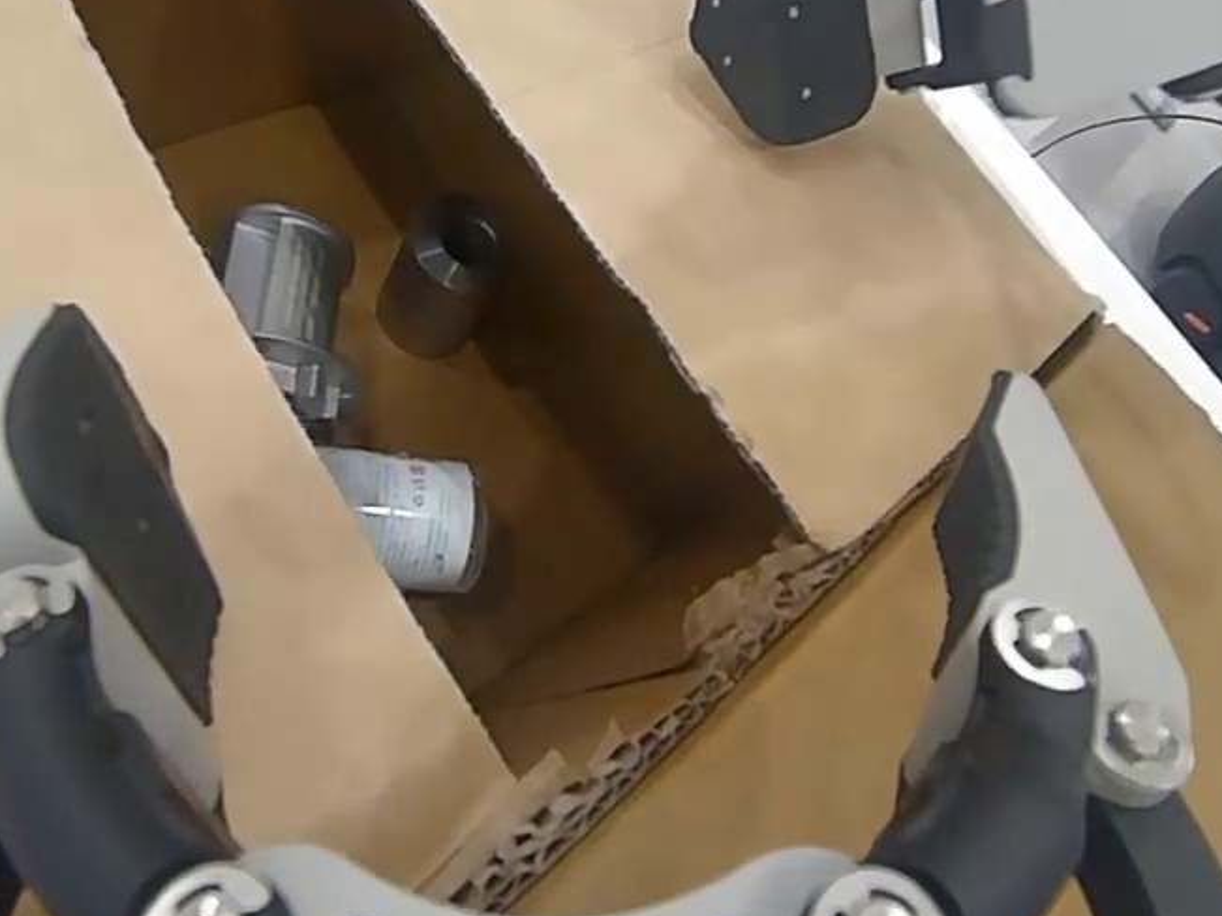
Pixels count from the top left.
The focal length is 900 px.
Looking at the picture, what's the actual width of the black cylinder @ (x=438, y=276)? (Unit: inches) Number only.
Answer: 1.3
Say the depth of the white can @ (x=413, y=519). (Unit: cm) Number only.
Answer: 25.2
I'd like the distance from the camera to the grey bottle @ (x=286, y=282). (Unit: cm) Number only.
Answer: 27.2
